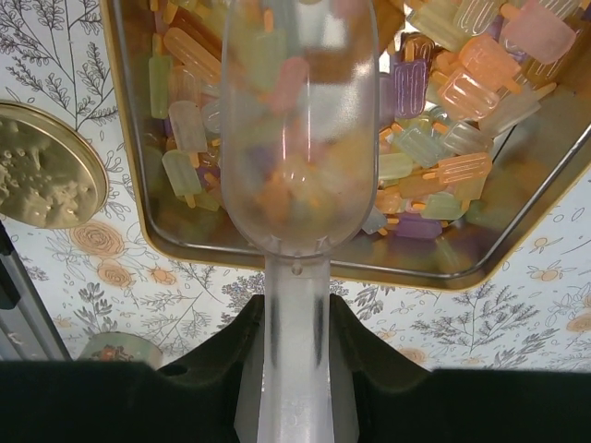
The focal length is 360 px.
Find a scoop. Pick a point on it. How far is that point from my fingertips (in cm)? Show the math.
Where the fingertips would meet: pixel (292, 272), depth ≈ 14.9 cm
Scoop: pixel (300, 157), depth ≈ 11.7 cm
Ahead = object depth - fingertip depth = 11.7 - 14.9 = -3.2 cm
Right of the fingertips ≈ 0.3 cm
Down from the fingertips ≈ -4.1 cm
Total distance = sqrt(ahead^2 + right^2 + down^2) = sqrt((-3.2)^2 + 0.3^2 + (-4.1)^2) = 5.2 cm
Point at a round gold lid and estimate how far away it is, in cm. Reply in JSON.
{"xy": [54, 188], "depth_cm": 22.4}
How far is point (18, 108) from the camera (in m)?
0.193
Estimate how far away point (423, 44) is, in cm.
15.8
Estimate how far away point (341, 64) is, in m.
0.110
